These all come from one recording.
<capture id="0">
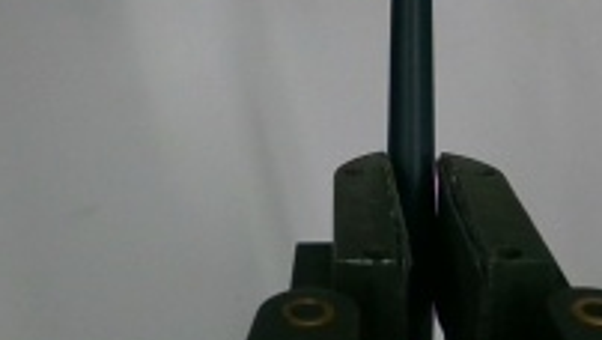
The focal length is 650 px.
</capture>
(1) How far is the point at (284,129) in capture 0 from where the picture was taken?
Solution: Depth: 21.1 cm.
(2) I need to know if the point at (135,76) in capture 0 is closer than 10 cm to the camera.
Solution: no
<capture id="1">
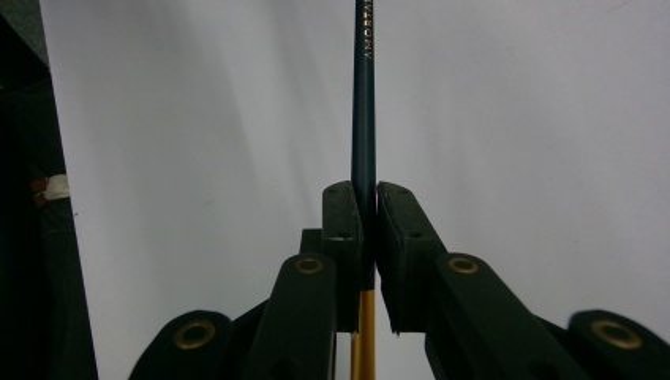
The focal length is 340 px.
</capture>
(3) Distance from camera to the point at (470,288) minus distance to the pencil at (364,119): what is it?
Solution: About -2.8 cm.
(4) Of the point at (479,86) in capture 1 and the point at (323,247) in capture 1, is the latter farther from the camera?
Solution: no
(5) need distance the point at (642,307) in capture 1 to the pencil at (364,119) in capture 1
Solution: Looks like 20.8 cm.
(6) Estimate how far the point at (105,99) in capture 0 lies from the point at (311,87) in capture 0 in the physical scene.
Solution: They're about 6.6 cm apart.
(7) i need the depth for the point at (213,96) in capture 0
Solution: I'd estimate 21.4 cm.
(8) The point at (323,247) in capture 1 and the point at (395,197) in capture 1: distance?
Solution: The distance is about 2.7 cm.
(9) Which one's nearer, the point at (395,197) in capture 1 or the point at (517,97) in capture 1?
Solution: It's the point at (395,197) in capture 1.
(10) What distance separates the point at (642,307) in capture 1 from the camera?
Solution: Depth: 18.9 cm.
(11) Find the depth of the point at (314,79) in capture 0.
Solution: Maybe 21.6 cm.
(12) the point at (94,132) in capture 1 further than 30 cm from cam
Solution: no
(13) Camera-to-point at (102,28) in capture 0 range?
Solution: Maybe 21.9 cm.
